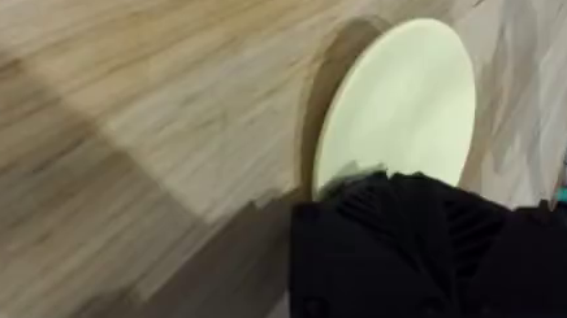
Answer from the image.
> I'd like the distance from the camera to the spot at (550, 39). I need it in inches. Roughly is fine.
24 inches
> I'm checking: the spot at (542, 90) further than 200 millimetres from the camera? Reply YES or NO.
YES
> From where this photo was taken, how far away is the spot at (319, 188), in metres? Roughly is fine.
0.19 metres
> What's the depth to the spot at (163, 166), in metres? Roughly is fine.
0.12 metres
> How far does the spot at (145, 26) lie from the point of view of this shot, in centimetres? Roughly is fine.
11 centimetres
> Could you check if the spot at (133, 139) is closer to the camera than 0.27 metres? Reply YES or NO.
YES
